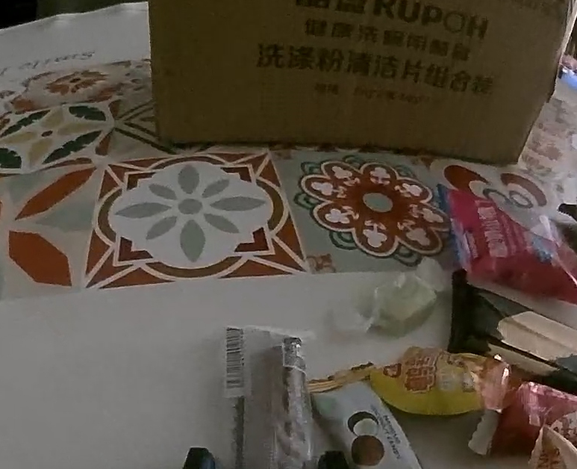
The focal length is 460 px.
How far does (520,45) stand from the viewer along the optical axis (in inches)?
8.73

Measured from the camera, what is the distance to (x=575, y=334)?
0.16 m

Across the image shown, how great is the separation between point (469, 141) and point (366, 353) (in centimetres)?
17.4

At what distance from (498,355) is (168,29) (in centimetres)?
19.7

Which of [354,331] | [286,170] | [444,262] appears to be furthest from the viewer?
[286,170]

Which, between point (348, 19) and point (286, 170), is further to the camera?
point (286, 170)

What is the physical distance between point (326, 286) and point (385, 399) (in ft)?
0.19

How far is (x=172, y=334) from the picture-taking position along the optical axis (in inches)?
5.92

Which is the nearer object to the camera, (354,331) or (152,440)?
(152,440)

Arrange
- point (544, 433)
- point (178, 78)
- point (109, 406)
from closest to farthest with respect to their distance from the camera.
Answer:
point (544, 433) → point (109, 406) → point (178, 78)

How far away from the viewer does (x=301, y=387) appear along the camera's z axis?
12.8 centimetres

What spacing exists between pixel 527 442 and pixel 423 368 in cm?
4.2

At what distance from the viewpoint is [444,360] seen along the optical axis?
0.439 ft

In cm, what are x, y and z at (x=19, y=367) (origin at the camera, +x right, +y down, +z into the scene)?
(-9.2, 4.1, 13.3)

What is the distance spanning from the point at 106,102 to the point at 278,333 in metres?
0.23

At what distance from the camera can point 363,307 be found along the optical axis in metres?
0.17

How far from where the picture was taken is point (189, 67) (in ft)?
0.70

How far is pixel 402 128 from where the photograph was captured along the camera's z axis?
0.26 meters

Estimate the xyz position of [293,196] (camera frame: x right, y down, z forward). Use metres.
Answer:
(0.003, -0.019, 0.220)

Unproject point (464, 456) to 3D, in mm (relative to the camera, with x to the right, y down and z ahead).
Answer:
(57, 67, 125)

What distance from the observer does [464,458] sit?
0.12 meters

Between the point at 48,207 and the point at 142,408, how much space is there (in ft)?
0.40

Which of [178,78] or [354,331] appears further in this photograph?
[178,78]
